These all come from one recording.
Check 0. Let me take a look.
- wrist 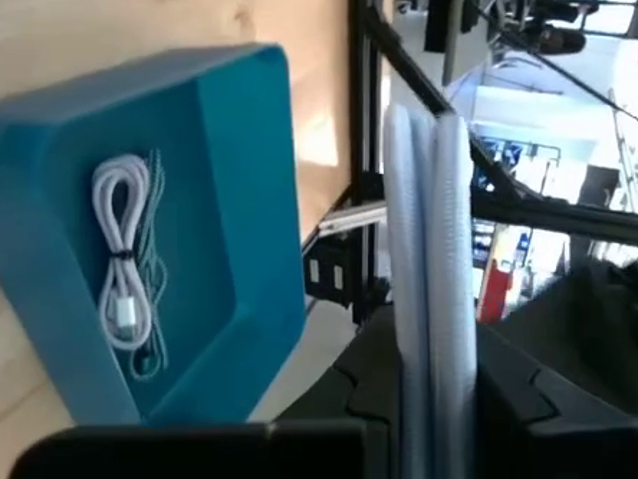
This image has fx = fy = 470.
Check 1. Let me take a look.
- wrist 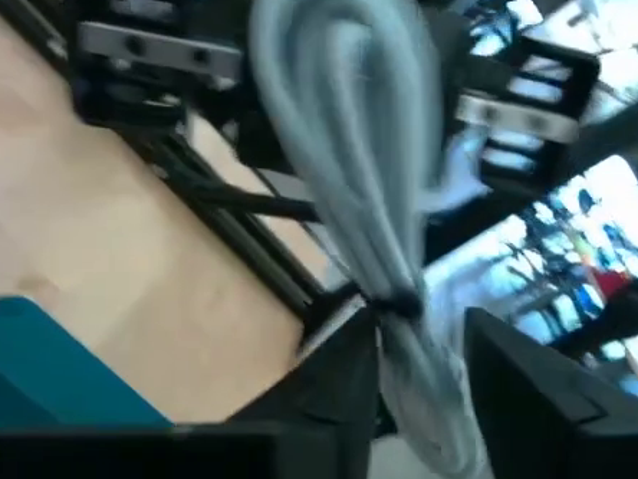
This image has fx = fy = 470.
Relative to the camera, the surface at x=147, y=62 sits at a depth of 6.2 inches.
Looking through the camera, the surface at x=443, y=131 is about 6.7 inches away.
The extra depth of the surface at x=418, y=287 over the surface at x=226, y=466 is 2.6 inches.
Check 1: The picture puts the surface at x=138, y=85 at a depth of 6.8 inches.
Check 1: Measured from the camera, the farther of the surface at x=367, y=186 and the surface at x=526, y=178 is the surface at x=526, y=178.
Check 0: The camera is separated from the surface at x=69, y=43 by 9.9 inches.
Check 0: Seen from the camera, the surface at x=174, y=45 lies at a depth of 12.4 inches.
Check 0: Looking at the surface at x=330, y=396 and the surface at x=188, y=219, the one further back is the surface at x=188, y=219.
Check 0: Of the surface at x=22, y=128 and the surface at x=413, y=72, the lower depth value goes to the surface at x=22, y=128.
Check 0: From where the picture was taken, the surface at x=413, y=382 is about 2.9 inches away.
